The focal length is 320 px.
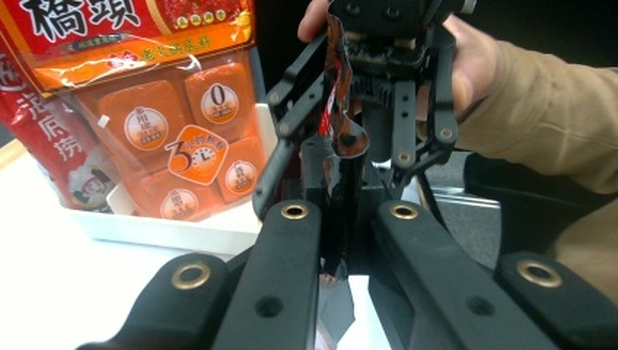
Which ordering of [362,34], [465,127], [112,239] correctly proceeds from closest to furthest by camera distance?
[362,34], [465,127], [112,239]

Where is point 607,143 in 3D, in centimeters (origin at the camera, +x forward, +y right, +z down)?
(27.5, 26.3, -2.7)

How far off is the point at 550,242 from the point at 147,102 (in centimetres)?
48.2

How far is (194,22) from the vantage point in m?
0.261

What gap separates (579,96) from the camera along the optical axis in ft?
0.865

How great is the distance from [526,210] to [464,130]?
0.628 ft

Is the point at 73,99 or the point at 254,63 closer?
the point at 73,99

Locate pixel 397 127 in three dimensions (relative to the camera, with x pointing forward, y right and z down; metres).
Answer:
(0.149, 0.042, -0.022)

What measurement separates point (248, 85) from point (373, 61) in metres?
0.168

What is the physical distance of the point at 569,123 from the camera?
0.269 metres

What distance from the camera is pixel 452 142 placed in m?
0.141

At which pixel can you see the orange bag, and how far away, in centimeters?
(146,110), 25.7 centimeters

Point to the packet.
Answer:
[335, 146]

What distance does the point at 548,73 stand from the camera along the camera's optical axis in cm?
25.9

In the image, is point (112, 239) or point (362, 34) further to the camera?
point (112, 239)

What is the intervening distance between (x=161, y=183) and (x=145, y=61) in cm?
10.3

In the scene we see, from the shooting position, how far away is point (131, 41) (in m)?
0.240

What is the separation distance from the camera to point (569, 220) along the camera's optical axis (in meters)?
0.372

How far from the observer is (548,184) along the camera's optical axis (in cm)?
37.6
